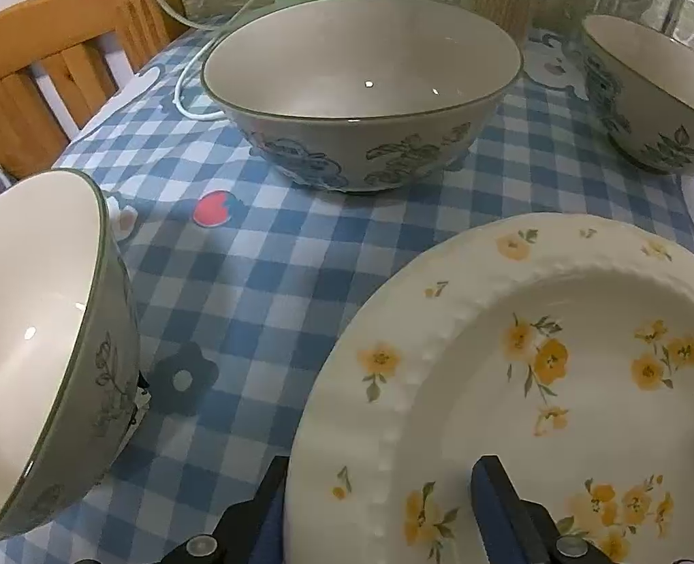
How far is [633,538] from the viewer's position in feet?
0.32

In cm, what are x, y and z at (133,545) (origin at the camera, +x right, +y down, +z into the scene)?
(-8.2, 9.1, 11.6)

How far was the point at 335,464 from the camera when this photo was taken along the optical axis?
0.10 metres

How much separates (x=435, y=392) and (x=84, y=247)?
11.8 centimetres

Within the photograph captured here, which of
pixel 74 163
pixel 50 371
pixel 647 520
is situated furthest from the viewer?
pixel 74 163

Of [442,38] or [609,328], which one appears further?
[442,38]

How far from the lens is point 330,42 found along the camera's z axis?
0.19 m

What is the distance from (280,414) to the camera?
141 mm

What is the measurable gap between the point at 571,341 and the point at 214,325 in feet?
0.45

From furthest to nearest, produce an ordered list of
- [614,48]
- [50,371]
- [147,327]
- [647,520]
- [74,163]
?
1. [74,163]
2. [614,48]
3. [147,327]
4. [50,371]
5. [647,520]

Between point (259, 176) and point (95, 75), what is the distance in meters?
0.43

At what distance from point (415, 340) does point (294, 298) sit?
2.58 inches

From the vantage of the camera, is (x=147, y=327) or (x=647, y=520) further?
(x=147, y=327)

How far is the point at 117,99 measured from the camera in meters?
0.28

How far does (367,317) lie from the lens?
120mm

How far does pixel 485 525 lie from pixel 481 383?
0.156 ft

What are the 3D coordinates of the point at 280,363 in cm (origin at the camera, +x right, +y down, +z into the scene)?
(-2.5, 3.0, 15.1)

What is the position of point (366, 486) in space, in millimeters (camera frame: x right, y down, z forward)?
(4, 51, 95)

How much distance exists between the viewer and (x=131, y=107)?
27.1cm

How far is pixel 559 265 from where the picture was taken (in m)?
0.12

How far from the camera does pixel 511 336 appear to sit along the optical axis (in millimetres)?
128

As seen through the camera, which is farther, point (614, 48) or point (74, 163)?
point (74, 163)

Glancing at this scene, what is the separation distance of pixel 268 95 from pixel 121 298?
121 mm
